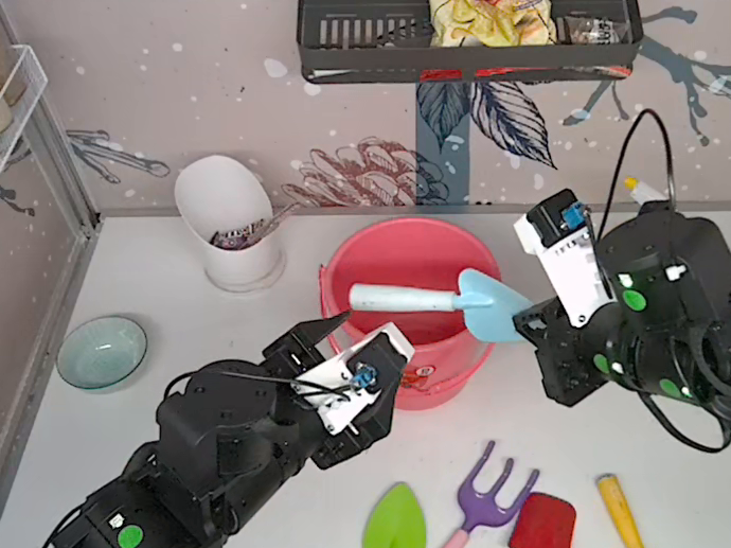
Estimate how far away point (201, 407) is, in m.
0.48
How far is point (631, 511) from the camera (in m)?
0.92
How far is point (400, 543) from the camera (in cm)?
89.6
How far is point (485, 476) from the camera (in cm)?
94.7
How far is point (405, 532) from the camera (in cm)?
89.5
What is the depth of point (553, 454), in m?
0.96
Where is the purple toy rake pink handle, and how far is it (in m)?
(475, 512), 0.913 m
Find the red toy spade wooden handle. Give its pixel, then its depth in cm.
(542, 532), 87.3 cm
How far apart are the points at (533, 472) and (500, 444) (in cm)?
5.5
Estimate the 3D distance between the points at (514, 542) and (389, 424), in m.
0.34
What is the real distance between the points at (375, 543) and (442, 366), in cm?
21.9
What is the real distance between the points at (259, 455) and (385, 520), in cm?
45.3
